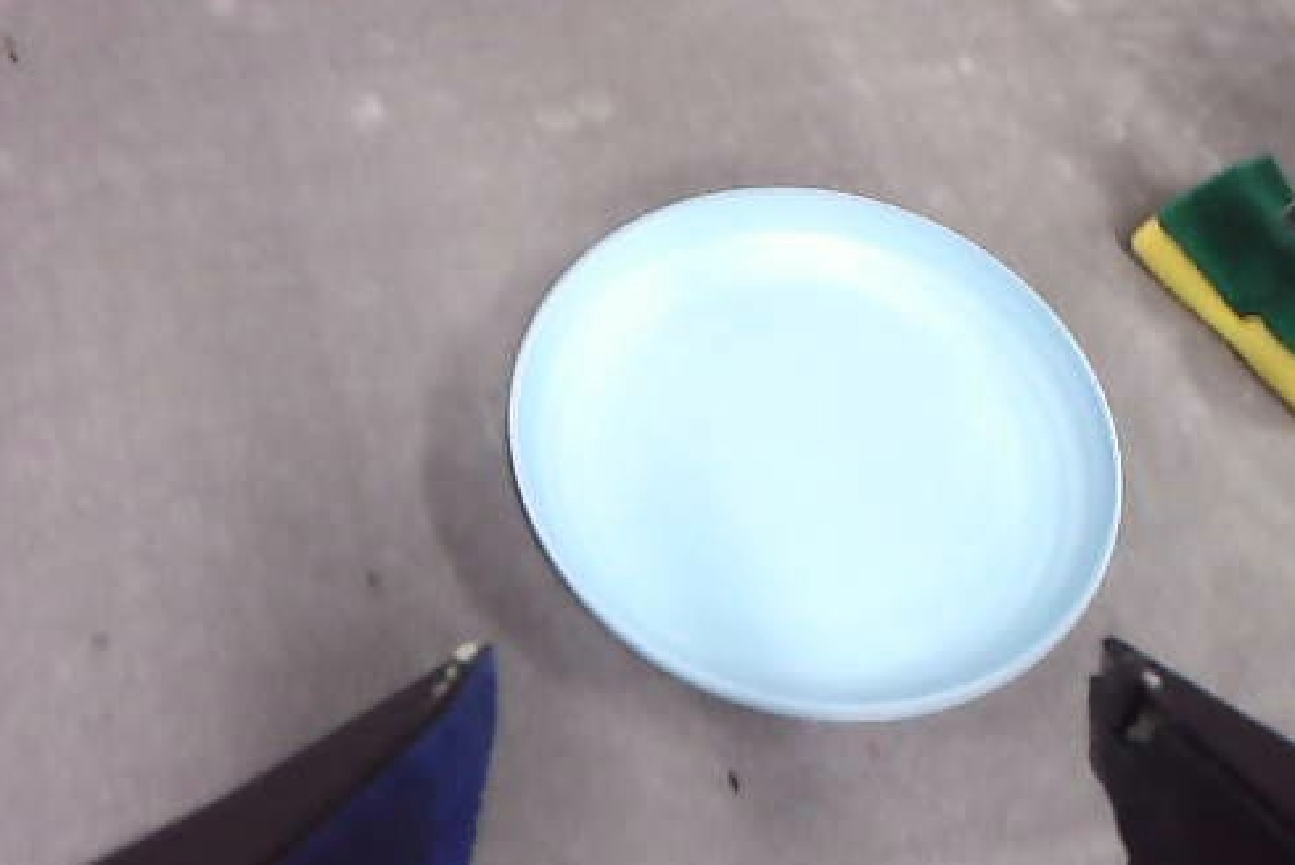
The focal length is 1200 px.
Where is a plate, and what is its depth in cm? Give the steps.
Pixel: (815, 448)
Edges: (511, 454), (1119, 454)
Apparent span = 1119 − 511 = 608 px
Physical span ≈ 20.1 cm
Depth = focal length × physical span ÷ apparent span = 1200 × 20.1 ÷ 608 = 39.7 cm
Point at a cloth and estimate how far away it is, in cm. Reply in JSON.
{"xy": [1288, 292], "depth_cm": 45.2}
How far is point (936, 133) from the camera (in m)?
0.516
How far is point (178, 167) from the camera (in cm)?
43.4
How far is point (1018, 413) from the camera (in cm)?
42.5
